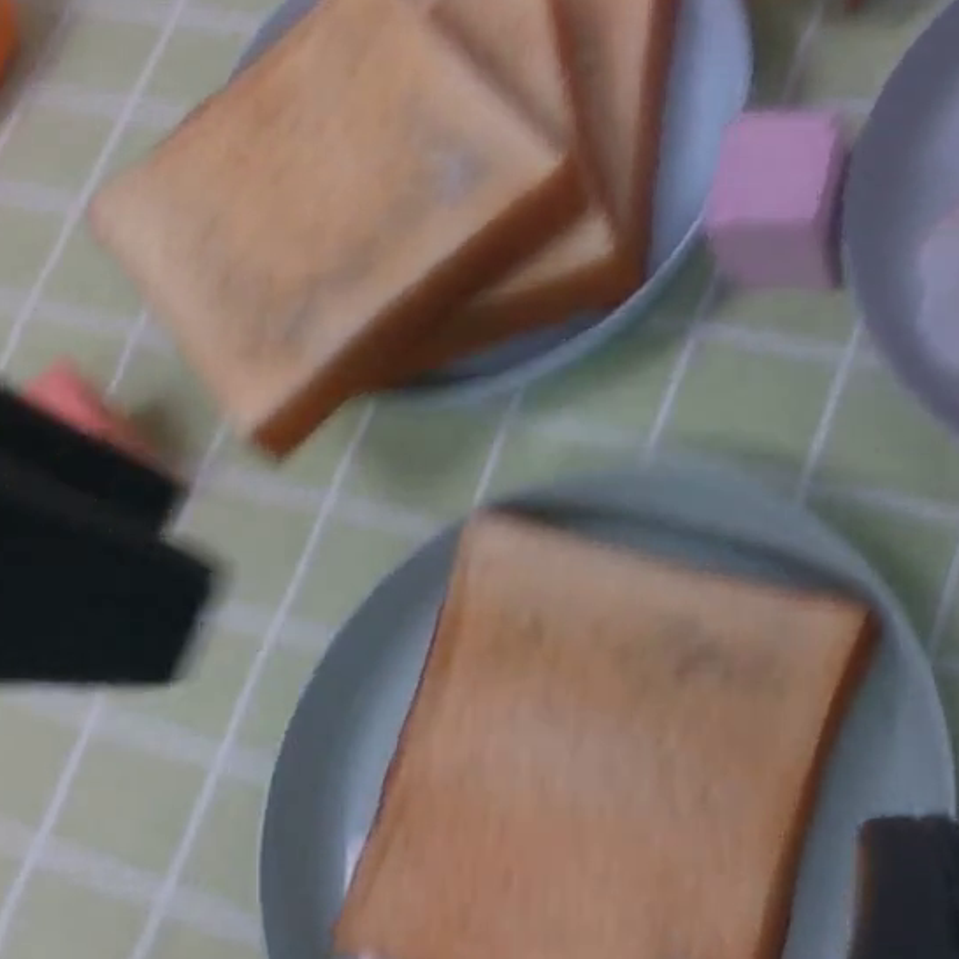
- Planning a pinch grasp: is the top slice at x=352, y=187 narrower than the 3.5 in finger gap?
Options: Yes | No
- No
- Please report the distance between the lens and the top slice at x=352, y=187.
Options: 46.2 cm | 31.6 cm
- 46.2 cm
